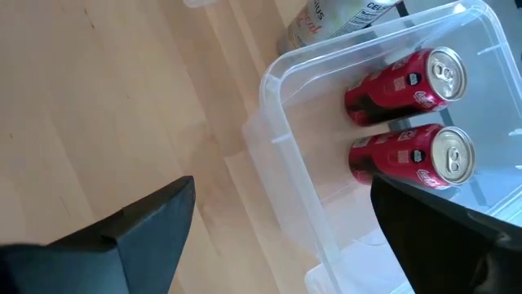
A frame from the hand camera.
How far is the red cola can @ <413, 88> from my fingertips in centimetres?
22cm.
